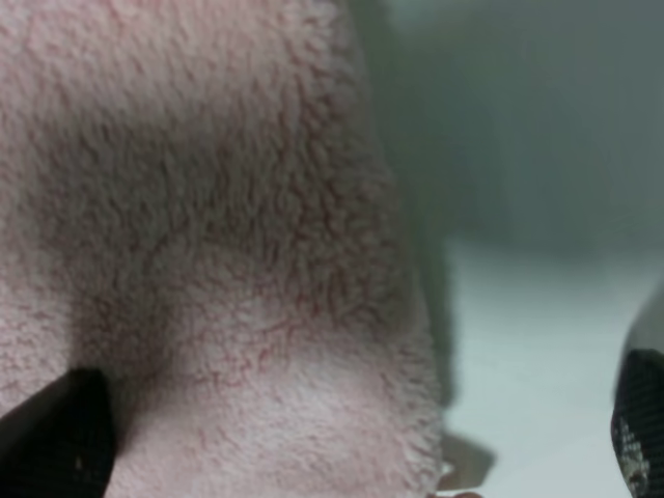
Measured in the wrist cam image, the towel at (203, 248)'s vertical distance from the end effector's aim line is 3.8 centimetres up.
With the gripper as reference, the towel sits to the left.
